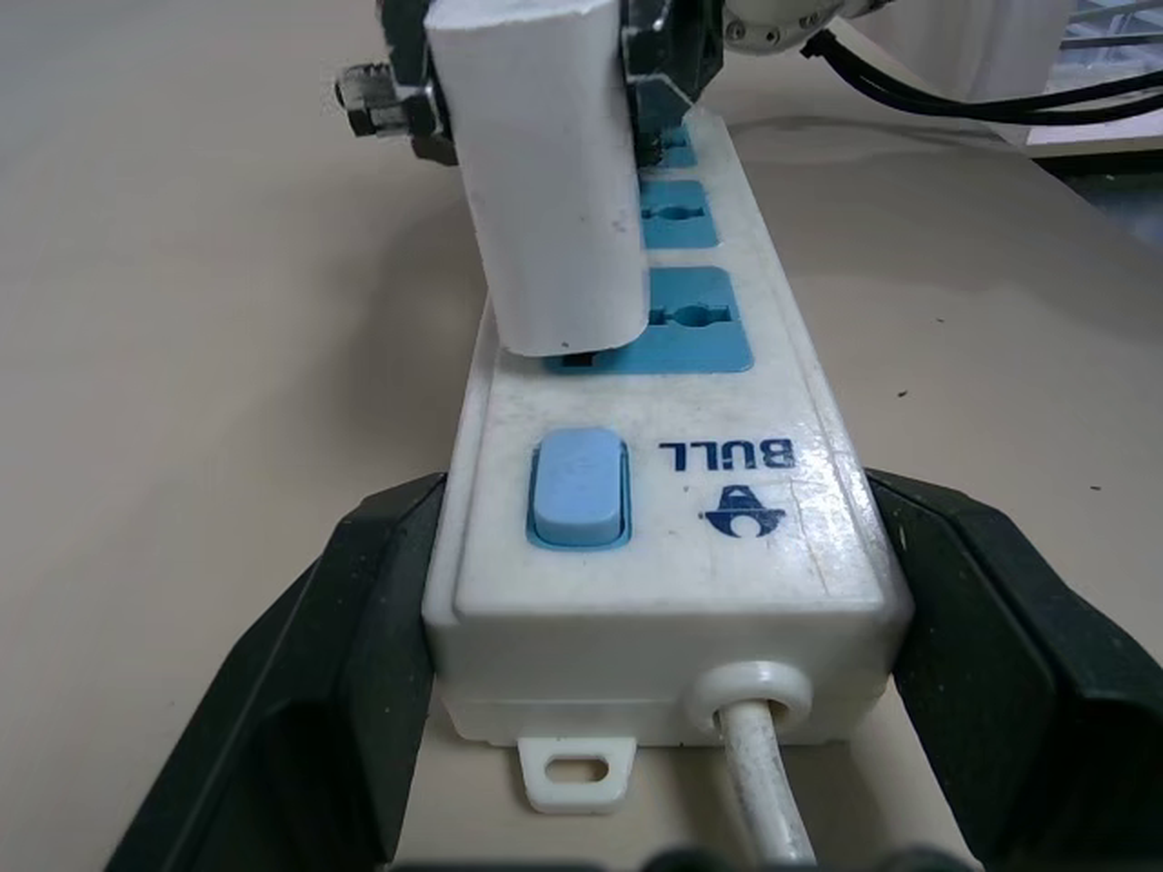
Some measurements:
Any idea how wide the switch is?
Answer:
Close to 0.011 meters.
